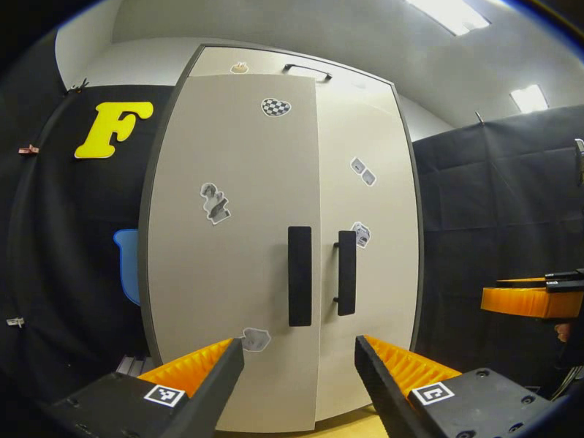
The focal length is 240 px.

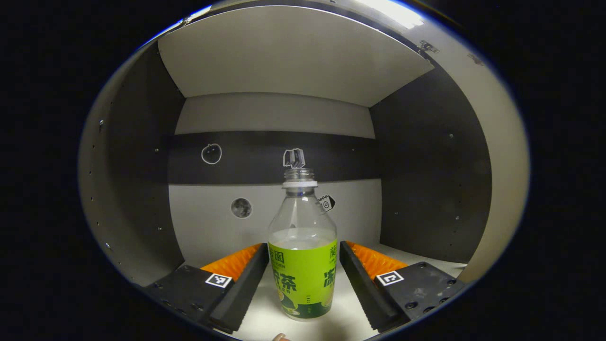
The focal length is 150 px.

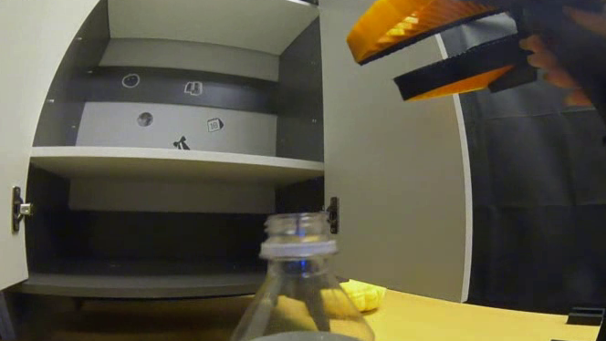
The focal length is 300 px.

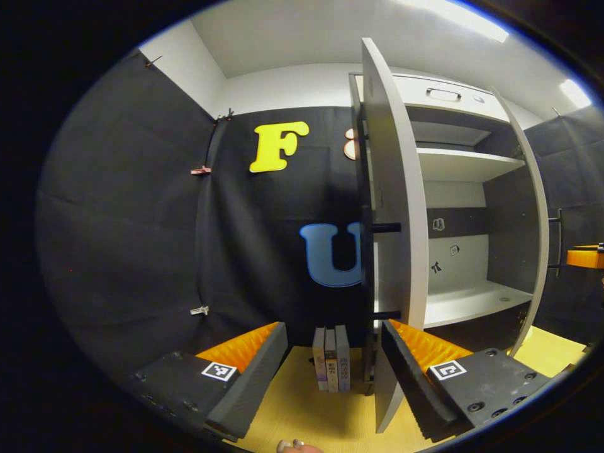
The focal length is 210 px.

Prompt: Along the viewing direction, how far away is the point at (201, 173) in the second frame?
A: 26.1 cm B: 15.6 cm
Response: A: 26.1 cm

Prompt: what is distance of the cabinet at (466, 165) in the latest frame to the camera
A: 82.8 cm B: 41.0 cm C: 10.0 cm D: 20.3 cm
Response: B: 41.0 cm

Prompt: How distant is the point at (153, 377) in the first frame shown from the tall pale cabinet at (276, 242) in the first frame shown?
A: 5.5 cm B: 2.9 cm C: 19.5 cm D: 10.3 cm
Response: C: 19.5 cm

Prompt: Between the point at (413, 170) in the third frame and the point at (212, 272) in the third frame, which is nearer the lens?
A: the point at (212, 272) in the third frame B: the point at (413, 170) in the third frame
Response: B: the point at (413, 170) in the third frame

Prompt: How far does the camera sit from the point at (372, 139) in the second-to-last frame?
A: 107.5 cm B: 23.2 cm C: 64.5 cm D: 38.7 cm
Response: D: 38.7 cm

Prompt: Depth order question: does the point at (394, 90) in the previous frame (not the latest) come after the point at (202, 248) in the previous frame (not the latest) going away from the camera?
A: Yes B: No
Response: B: No

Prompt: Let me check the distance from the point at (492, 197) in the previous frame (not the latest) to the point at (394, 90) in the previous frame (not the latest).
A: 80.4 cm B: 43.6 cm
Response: A: 80.4 cm

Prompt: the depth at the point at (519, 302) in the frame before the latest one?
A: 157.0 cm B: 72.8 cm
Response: B: 72.8 cm

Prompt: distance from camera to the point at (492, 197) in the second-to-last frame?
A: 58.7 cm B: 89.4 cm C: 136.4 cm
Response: B: 89.4 cm

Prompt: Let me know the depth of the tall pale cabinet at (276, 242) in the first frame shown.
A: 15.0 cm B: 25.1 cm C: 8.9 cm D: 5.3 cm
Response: B: 25.1 cm

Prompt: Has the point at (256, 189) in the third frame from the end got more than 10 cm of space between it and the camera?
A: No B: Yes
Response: B: Yes

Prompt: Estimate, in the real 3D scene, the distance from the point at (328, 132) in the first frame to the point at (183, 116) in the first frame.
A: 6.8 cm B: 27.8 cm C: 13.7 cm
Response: B: 27.8 cm

